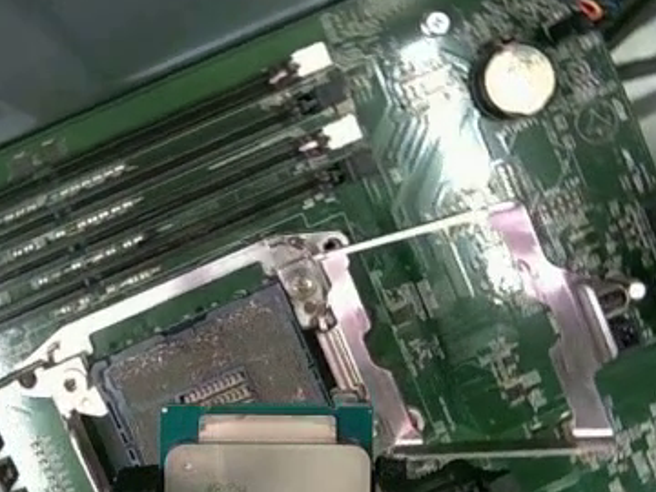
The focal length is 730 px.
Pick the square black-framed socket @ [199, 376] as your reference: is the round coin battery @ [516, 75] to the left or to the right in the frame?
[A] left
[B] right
[B] right

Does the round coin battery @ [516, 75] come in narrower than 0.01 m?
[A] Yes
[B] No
[B] No

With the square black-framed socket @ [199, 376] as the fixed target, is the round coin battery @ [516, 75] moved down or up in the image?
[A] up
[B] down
[B] down

